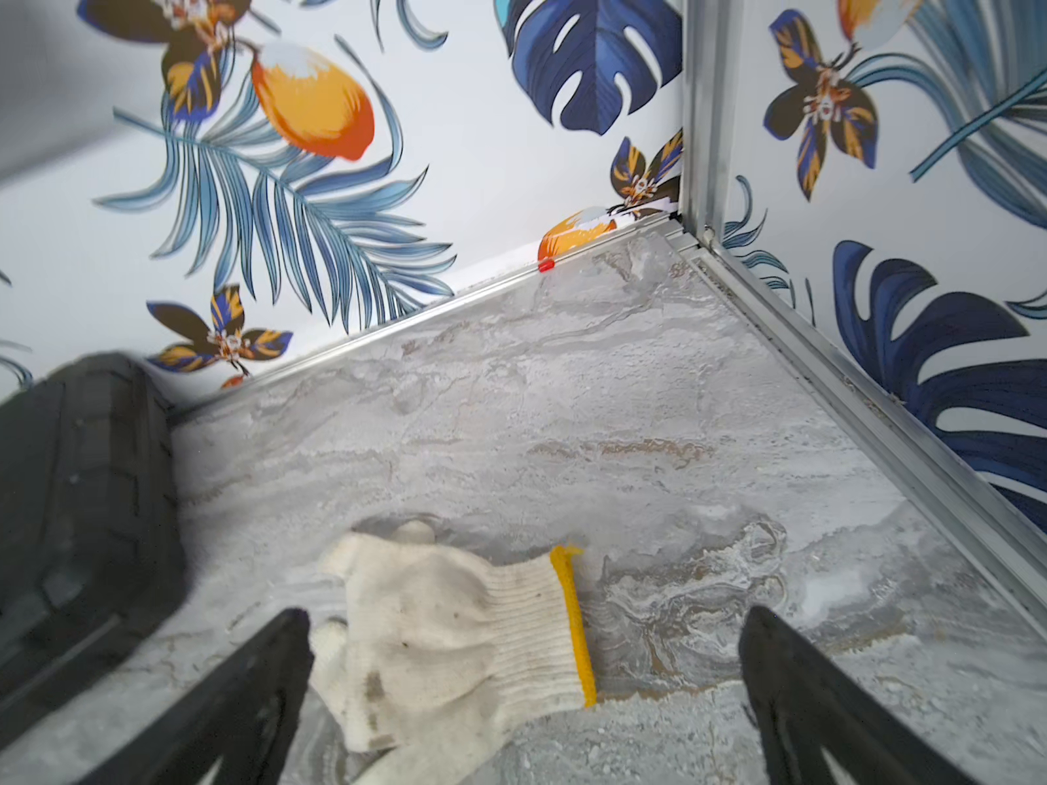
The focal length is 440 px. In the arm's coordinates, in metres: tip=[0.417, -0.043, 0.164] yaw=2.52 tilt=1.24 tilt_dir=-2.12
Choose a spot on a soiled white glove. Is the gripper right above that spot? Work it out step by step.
Soiled white glove: pixel (453, 658)
Going straight down, the gripper lands at: (602, 750)
Offset right in the picture ≈ -0.073 m
Offset up in the picture ≈ 0.035 m
Picture right, in the arm's axes = (cos(yaw), sin(yaw)) = (cos(2.52), sin(2.52)) = (-0.813, 0.582)
Picture up, in the arm's axes = (-sin(yaw), cos(yaw)) = (-0.582, -0.813)
Move = offset right · picture right + offset up · picture up = -0.073 · (-0.813, 0.582) + 0.035 · (-0.582, -0.813) = (0.039, -0.071) m
Target = tip + move = (0.417, -0.043) + (0.039, -0.071) = (0.456, -0.114) m
Distance to move = √(0.039² + (-0.071)²) = 0.081 m
Lined up (within 0.02 m)? 0.081 ≥ 0.02, so no
